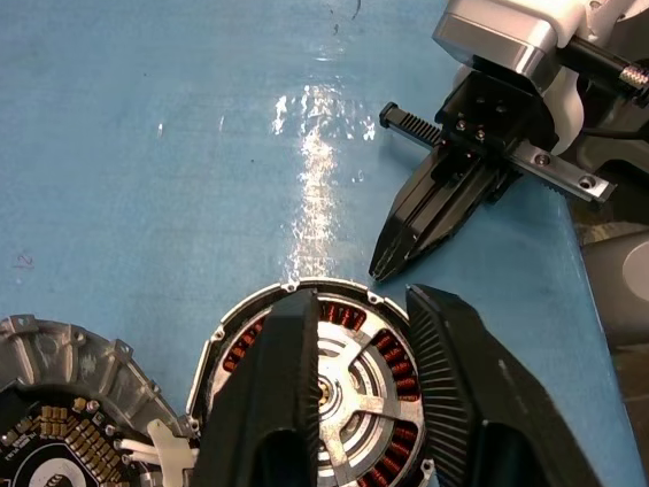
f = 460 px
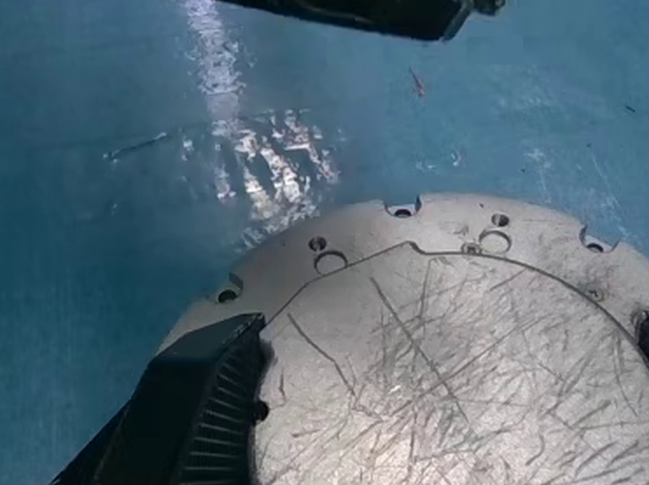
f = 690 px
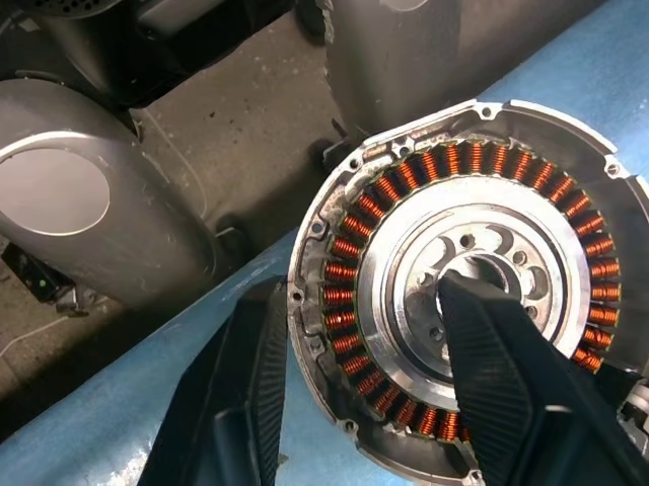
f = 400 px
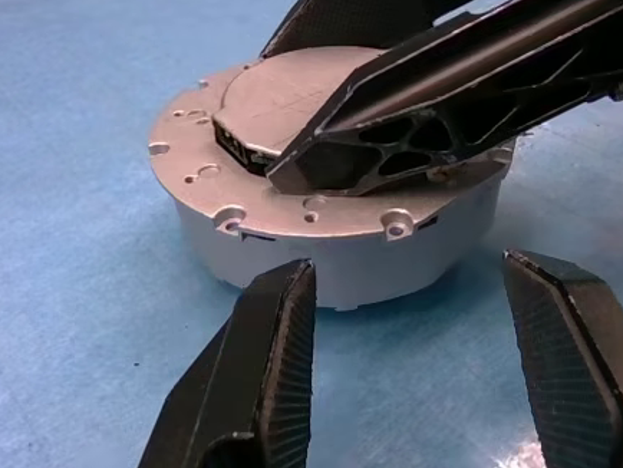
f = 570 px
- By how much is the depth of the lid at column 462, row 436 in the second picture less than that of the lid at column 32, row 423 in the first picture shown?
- 1.0 inches
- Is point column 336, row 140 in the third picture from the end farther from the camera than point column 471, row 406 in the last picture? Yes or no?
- yes
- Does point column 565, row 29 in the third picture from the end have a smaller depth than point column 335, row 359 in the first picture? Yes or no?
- no
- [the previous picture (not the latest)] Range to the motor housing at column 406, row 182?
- about 3.9 inches
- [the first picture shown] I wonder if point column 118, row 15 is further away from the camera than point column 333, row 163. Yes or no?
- yes
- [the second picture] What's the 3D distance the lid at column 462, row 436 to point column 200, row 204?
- about 4.2 inches
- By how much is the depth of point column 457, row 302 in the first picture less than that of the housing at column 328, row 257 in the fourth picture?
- 1.3 inches
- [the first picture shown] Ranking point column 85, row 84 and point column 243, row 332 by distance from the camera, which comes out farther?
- point column 85, row 84
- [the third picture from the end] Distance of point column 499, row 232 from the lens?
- about 4.4 inches
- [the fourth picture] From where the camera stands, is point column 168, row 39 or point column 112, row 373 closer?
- point column 112, row 373
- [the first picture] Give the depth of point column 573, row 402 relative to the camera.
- about 7.7 inches
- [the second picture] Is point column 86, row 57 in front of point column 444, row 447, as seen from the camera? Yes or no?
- no
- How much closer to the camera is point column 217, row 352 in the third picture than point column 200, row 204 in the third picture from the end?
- 4.1 inches
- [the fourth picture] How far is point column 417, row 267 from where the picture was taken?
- about 5.2 inches
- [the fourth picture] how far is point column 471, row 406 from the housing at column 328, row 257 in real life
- about 1.8 inches
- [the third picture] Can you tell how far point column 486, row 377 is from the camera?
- about 2.9 inches
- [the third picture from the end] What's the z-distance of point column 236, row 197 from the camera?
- about 6.9 inches
